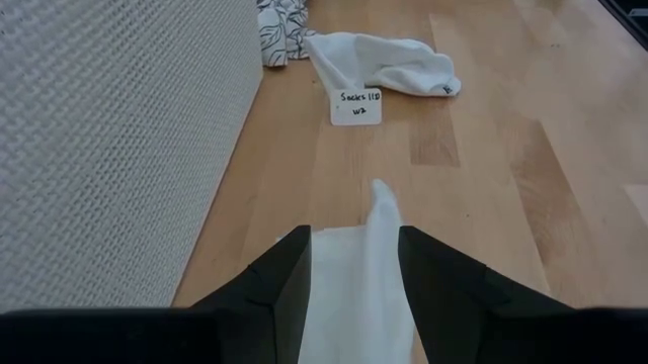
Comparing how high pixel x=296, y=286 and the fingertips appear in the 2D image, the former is lower.
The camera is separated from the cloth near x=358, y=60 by 322 mm.
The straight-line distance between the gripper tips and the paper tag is 230 mm.
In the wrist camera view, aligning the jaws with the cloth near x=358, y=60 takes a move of 21 mm to the right and 62 mm up.
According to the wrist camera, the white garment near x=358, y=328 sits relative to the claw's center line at 85 mm down.
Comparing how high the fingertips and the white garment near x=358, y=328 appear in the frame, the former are higher.
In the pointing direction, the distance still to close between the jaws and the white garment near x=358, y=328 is 51 mm.
